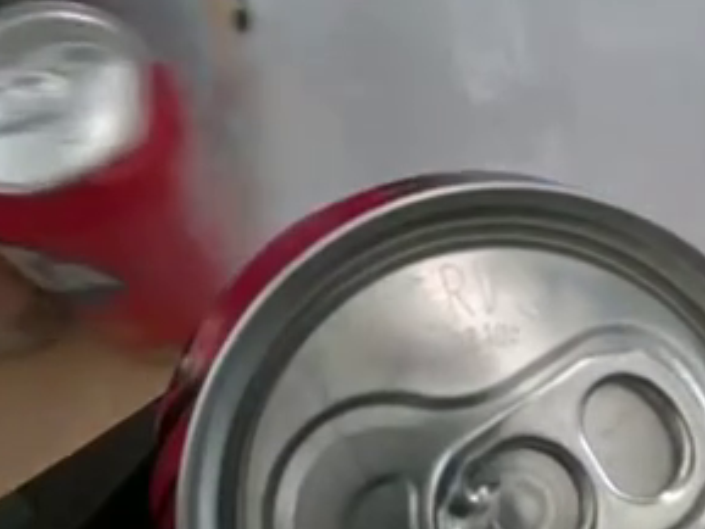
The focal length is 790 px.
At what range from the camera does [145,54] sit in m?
0.19

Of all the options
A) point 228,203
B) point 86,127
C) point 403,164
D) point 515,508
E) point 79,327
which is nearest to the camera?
point 515,508

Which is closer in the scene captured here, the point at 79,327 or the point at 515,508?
the point at 515,508

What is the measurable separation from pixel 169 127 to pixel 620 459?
0.15m

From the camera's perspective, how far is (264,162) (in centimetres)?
37.7

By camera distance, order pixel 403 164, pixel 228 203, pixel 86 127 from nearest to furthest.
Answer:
pixel 86 127
pixel 228 203
pixel 403 164

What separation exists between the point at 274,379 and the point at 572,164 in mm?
314

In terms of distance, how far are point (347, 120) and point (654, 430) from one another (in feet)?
1.05

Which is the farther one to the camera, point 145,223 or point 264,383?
point 145,223

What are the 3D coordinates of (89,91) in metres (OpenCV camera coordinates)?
(-0.061, -0.040, 0.189)

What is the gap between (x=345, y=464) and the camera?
7.4 cm

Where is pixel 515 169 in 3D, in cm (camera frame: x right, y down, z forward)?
(7.4, -4.3, 36.3)

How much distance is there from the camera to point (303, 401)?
0.245ft

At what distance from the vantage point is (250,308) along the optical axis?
0.250 ft

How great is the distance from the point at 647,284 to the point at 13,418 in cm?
26.7

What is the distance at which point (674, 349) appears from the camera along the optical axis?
7.4cm

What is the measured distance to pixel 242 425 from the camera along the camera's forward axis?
0.07 m

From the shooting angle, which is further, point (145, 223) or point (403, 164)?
point (403, 164)

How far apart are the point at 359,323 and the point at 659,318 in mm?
29

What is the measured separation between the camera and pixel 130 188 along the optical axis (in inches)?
7.54

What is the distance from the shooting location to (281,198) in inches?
14.49

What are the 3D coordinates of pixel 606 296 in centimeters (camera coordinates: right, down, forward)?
(2.5, 0.3, 7.6)
